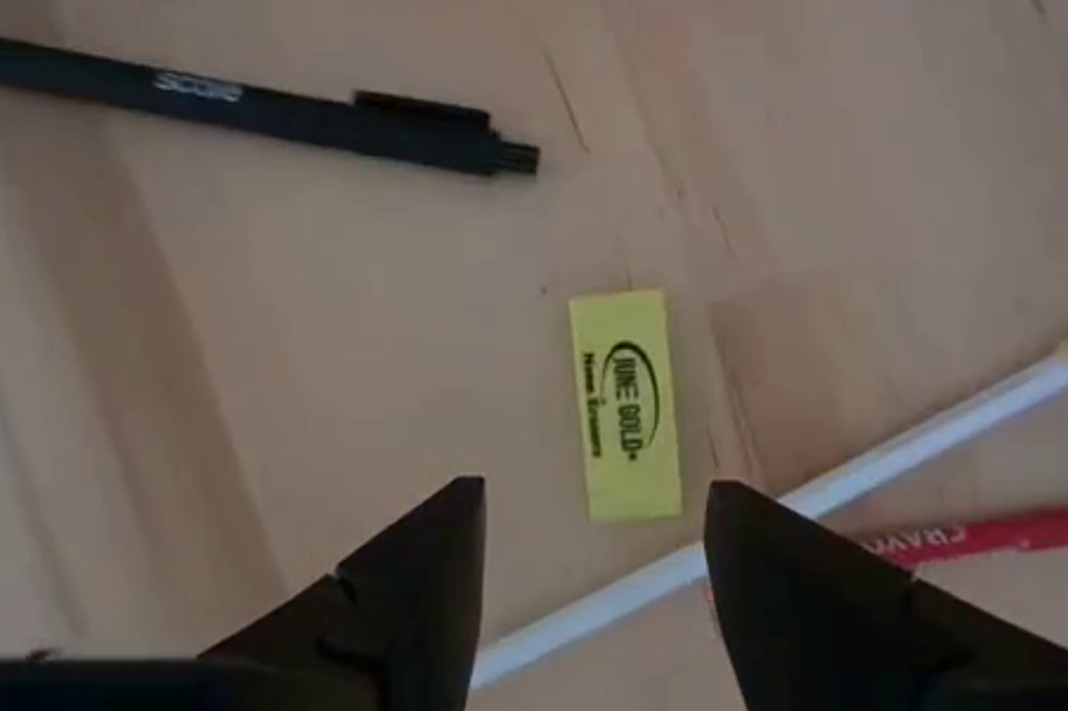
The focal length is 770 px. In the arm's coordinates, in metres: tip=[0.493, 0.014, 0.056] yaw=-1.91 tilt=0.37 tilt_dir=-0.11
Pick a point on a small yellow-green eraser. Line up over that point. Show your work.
Small yellow-green eraser: at (622, 362)
Going straight down, the gripper lands at: (612, 480)
Error right in the picture ≈ 0.003 m
Error up in the picture ≈ 0.025 m
Picture right, in the arm's axes = (cos(yaw), sin(yaw)) = (cos(-1.91), sin(-1.91)) = (-0.333, -0.943)
Picture up, in the arm's axes = (-sin(yaw), cos(yaw)) = (0.943, -0.333)
Move = error right · picture right + error up · picture up = 0.003 · (-0.333, -0.943) + 0.025 · (0.943, -0.333) = (0.023, -0.011) m
Goal = tip + move = (0.493, 0.014) + (0.023, -0.011) = (0.516, 0.003) m
Distance to move = √(0.023² + (-0.011)²) = 0.025 m
Lined up before moving (within 0.02 m)? 0.025 ≥ 0.02, so no
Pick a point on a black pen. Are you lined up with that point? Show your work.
Black pen: at (391, 126)
Going straight down, the gripper lands at: (612, 480)
Error right in the picture ≈ -0.046 m
Error up in the picture ≈ 0.076 m
Picture right, in the arm's axes = (cos(yaw), sin(yaw)) = (cos(-1.91), sin(-1.91)) = (-0.333, -0.943)
Picture up, in the arm's axes = (-sin(yaw), cos(yaw)) = (0.943, -0.333)
Move = error right · picture right + error up · picture up = -0.046 · (-0.333, -0.943) + 0.076 · (0.943, -0.333) = (0.087, 0.018) m
Goal = tip + move = (0.493, 0.014) + (0.087, 0.018) = (0.580, 0.032) m
Distance to move = √(0.087² + 0.018²) = 0.089 m
Lined up (within 0.02 m)? 0.089 ≥ 0.02, so no
